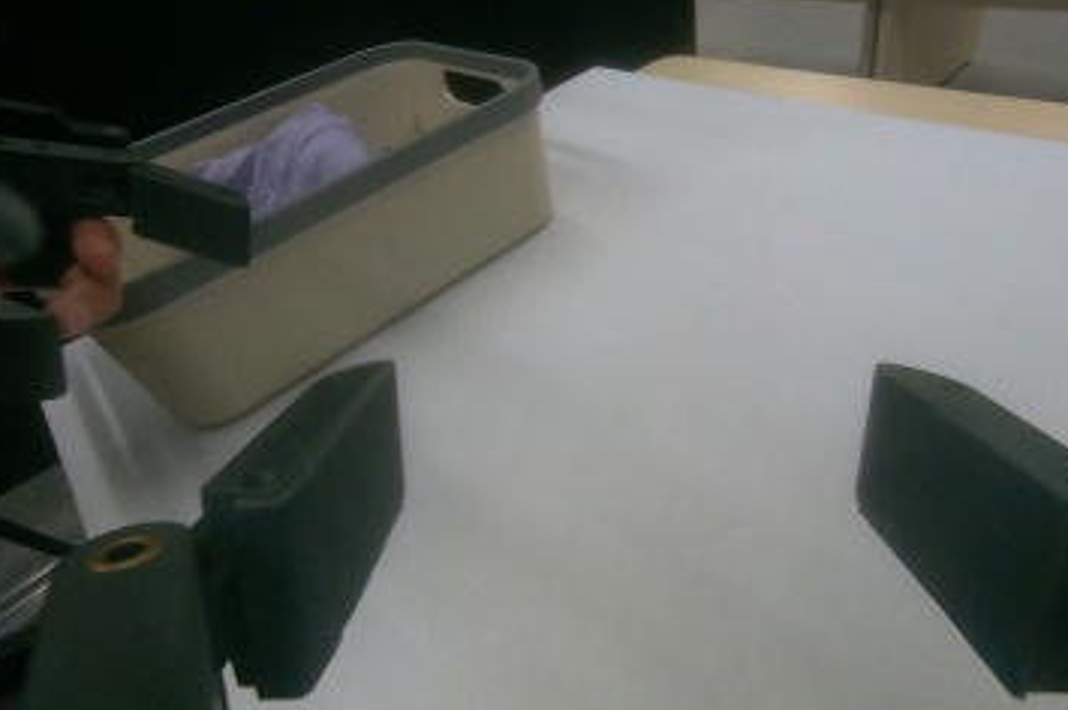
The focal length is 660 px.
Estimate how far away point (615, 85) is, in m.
0.56
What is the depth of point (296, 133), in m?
0.41
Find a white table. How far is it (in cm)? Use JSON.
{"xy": [774, 278], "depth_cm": 32.9}
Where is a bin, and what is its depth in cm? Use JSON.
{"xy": [371, 251], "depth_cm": 33.2}
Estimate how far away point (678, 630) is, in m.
0.21
